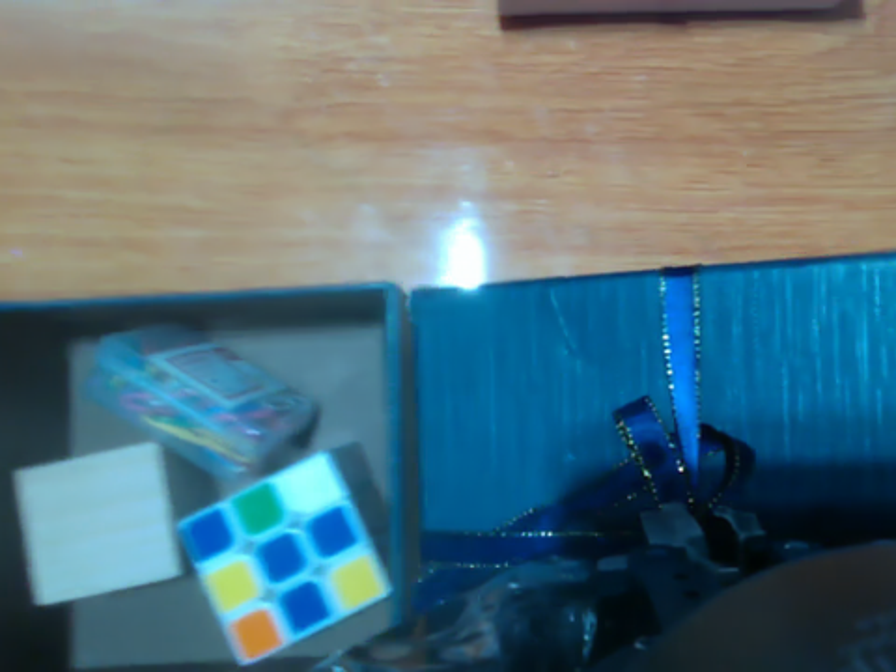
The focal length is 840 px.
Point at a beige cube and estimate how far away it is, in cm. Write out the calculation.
Position in the image: (99, 523)
Endpoints: (23, 538), (173, 508)
Size in pixels = √((173 − 23)² + (538 − 508)²) = 153 px
Real size ≈ 5.1 cm
Distance = focal length × real size / size in pixels = 840 × 5.1 / 153 = 28.0 cm
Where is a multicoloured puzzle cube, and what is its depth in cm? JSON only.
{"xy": [286, 557], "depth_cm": 29.2}
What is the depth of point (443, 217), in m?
0.360
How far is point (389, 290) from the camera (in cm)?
28.8
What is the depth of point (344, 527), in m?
0.294
